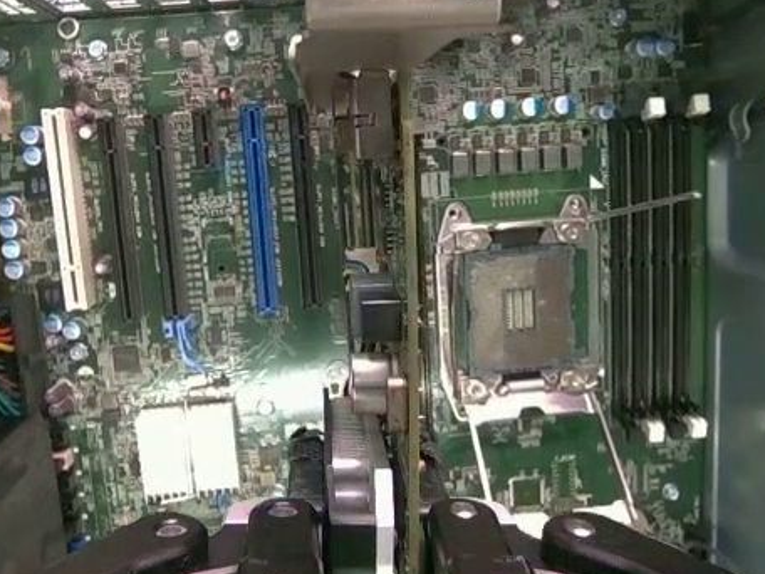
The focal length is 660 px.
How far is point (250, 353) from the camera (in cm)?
30.3
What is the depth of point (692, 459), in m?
0.322
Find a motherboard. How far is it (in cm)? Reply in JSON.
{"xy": [182, 212], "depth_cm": 29.3}
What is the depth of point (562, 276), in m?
0.304
